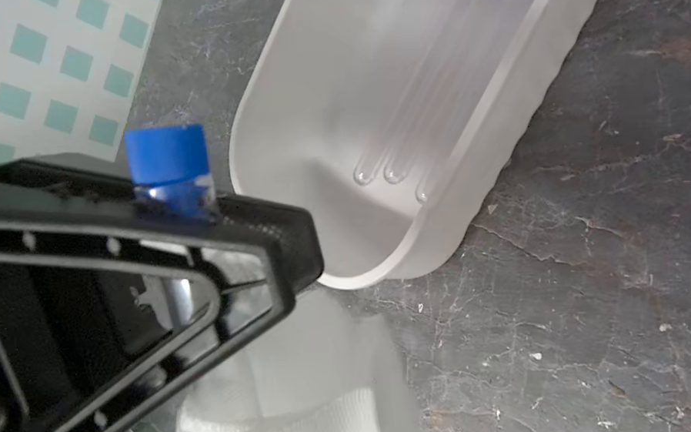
[request] Give the depth of the spot at <275, 222> relative to the camera. Use centimeters.
[reply] Looks like 10.5 cm.
[request] Any idea how far the spot at <566, 52> is from the spot at <563, 426>? Use centimeters.
[reply] About 17.2 cm, straight-line.
[request] What's the straight distance from the spot at <455, 190> over to the spot at <275, 222>? Use centimeters.
[reply] Roughly 15.6 cm.
[request] Give the 3D distance separating the spot at <99, 88> and the spot at <603, 303>. Use centimeters.
[reply] Approximately 60.9 cm.
[request] Compute the depth of the spot at <566, 52> in camera coordinates. Use centimeters.
[reply] About 26.1 cm.
[request] How far is the spot at <83, 309> from me, looking through this camera? Use centimeters.
[reply] Roughly 12.5 cm from the viewpoint.
